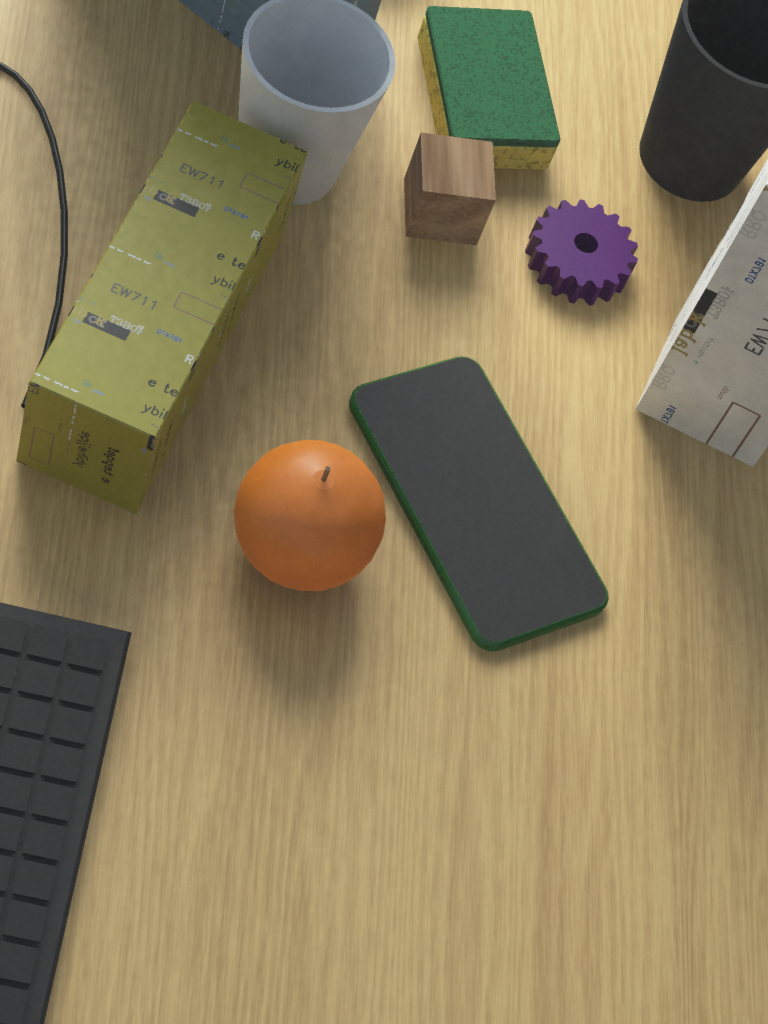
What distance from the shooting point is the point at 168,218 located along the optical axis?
1105 millimetres

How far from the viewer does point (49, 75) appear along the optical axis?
1226 mm

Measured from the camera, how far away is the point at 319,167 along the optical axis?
1186mm

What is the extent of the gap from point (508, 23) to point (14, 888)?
1.931 feet

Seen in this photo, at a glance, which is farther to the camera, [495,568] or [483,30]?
[483,30]

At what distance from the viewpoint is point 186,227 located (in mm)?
1105

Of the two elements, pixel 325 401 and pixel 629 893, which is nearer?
pixel 629 893

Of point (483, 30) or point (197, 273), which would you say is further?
point (483, 30)

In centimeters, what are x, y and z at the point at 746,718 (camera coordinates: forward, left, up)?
(111.7, -18.0, -10.3)

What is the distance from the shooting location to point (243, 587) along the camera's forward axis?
109.2cm

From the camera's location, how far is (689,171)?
4.135 ft

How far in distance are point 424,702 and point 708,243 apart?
34.8cm

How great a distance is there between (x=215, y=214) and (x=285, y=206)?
0.178ft

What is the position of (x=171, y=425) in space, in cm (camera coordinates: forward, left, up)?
(108.0, 10.2, 4.1)

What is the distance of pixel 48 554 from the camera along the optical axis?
1077 millimetres

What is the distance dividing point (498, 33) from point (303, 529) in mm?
379

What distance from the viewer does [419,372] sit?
1170 millimetres
